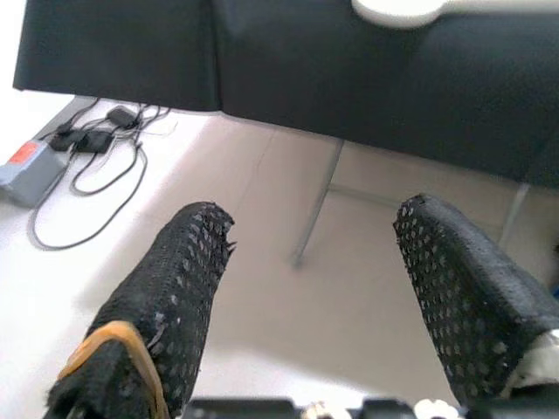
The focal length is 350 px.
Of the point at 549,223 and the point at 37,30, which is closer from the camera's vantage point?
the point at 37,30

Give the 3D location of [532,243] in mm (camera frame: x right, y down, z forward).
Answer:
(626, 94, 860)

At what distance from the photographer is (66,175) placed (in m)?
1.079

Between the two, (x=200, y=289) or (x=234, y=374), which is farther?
(x=234, y=374)

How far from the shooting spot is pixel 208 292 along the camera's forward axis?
81 mm

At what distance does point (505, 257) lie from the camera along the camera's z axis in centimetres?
6.7

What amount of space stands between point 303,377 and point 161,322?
737 millimetres

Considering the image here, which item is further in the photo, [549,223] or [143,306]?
[549,223]

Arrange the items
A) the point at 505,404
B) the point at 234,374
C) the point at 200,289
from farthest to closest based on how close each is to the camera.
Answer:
the point at 234,374 > the point at 200,289 > the point at 505,404

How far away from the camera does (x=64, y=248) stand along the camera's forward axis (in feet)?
3.026

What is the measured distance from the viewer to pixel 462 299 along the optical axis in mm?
67

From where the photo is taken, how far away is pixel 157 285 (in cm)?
6.3

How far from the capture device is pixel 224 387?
70.9 centimetres

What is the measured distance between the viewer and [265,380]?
28.13 inches

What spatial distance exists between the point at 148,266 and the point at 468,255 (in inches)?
2.41

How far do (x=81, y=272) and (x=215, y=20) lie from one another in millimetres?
826

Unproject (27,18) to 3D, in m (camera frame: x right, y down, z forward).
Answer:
(-0.199, -0.148, 0.279)

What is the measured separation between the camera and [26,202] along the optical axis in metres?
0.979

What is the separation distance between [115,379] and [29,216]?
1149mm

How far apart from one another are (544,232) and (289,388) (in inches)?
28.81

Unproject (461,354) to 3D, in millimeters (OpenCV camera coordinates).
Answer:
(35, 29, 67)

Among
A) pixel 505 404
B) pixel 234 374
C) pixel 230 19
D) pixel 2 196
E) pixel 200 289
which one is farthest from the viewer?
pixel 2 196

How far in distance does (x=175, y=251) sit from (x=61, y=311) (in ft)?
3.032
